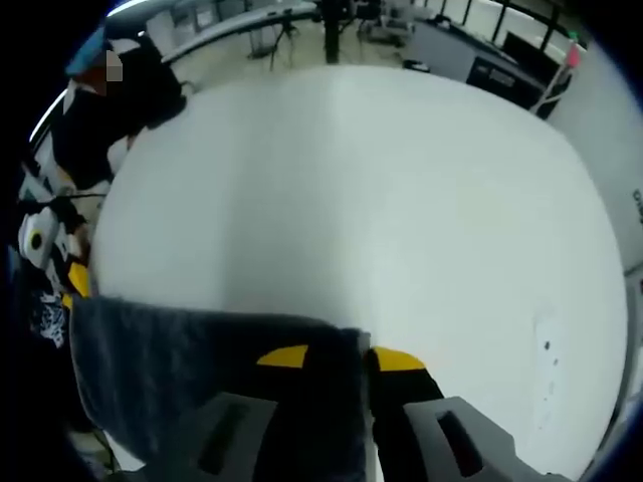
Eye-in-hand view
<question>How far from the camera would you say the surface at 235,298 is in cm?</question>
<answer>14.1</answer>
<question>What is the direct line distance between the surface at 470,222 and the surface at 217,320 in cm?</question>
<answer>22.1</answer>
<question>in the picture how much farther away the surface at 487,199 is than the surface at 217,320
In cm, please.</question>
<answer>4.7</answer>
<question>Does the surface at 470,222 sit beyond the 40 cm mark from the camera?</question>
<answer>no</answer>
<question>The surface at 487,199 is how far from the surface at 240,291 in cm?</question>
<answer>24.3</answer>
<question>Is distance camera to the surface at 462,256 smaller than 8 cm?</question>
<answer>no</answer>
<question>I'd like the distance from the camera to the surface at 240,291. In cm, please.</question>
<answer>14.3</answer>
